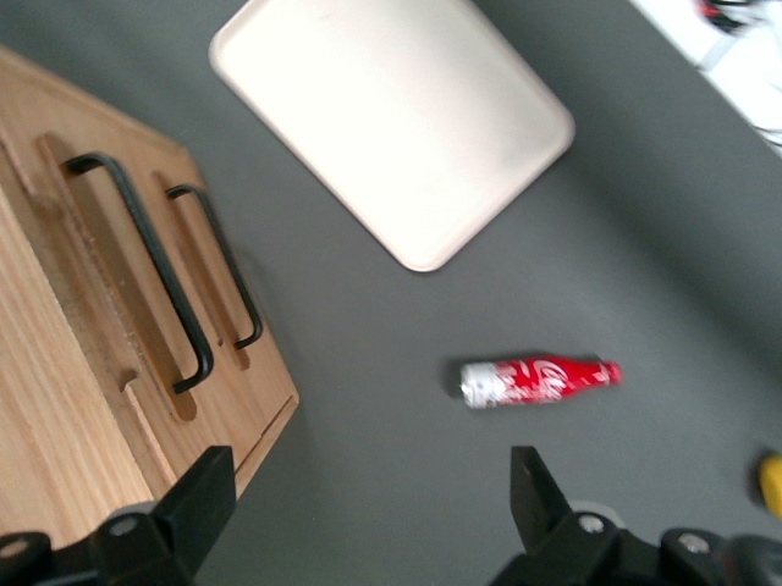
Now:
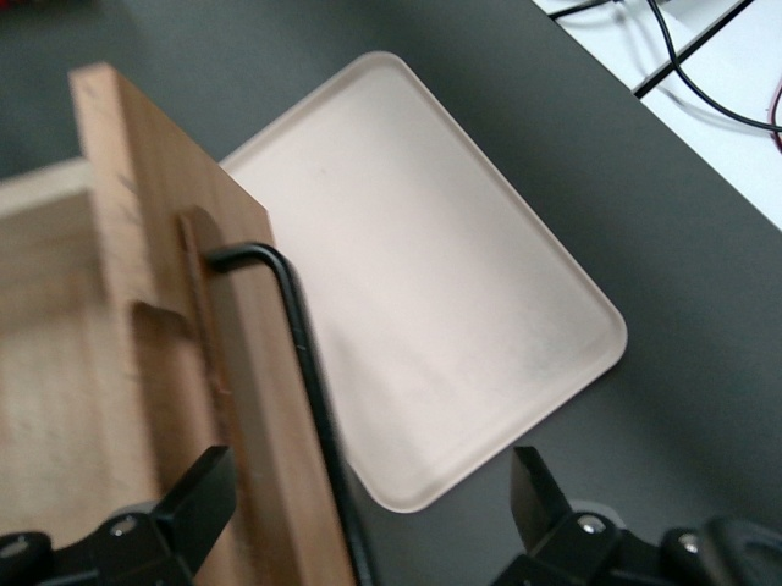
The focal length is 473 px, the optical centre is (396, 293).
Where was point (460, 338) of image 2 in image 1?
[451, 143]
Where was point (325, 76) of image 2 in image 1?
out of view
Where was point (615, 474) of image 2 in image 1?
[565, 226]
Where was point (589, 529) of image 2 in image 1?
on the gripper
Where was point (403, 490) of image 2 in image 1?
[421, 258]
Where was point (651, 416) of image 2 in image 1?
[588, 184]
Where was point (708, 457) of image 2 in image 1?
[624, 207]
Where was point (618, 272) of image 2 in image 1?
[563, 80]
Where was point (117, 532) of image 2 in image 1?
on the gripper
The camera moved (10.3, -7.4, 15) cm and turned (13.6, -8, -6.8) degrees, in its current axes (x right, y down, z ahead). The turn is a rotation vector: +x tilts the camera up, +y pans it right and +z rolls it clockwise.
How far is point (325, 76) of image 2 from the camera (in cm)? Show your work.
In image 1: out of view, so can't triangulate
Depth by eye: about 49.0 cm
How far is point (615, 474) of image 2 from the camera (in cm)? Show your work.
In image 1: (565, 226)
Lens distortion: small
Without the rotation = (565, 226) rotated by (-13.6, 8, 6.8) degrees = (644, 364)
Parallax in y = 364 - 474 = -110 px
Pixels from centre = 364 - 293 = 71 px
Depth = (focal length * move down - pixels from centre * move ahead) / parallax = (473 * (-7.4) - 71 * 15) / (-110) = (-3500.2 - 1065) / (-110) = -4565.2 / (-110) = 41.5 cm
